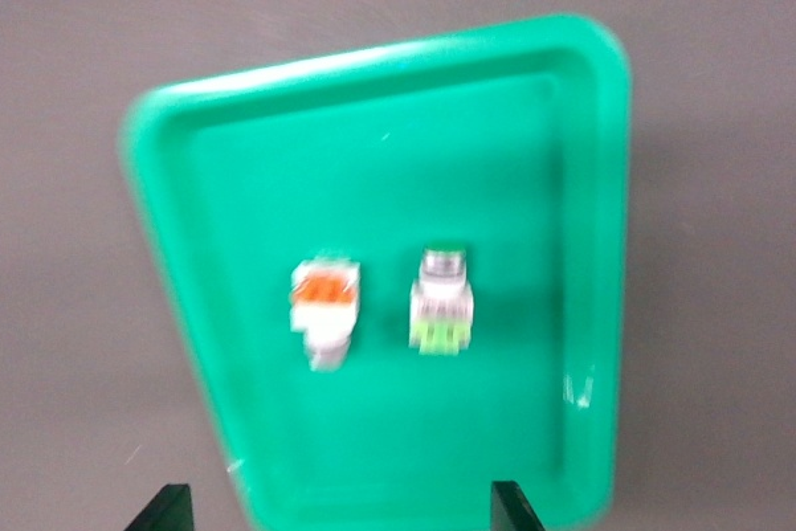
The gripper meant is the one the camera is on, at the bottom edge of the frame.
which direction should the robot hand go, and how much, to face the green tray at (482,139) straight on
Use meters. No need to be exact.
Translate 0.07m right and 0.16m up.
Tool tip moves 0.2m along its heading. Still short of the green tray afterwards? Return a boolean.
False
